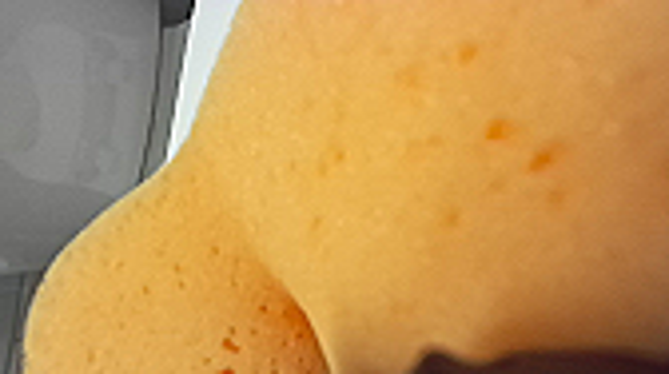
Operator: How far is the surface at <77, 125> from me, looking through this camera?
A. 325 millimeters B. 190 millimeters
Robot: A
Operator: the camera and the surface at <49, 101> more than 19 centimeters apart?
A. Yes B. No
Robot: A
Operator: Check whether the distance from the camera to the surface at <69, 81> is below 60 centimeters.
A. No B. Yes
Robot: B
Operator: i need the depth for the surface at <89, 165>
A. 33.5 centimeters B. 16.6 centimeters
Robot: A
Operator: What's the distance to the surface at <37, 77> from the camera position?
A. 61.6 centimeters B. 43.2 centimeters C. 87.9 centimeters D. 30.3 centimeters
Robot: D
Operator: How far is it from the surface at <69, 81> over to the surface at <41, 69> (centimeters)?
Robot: 2.1 centimeters
